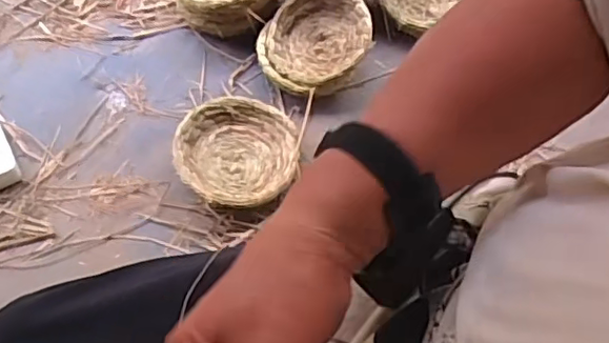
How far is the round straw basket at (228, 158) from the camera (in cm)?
96.0
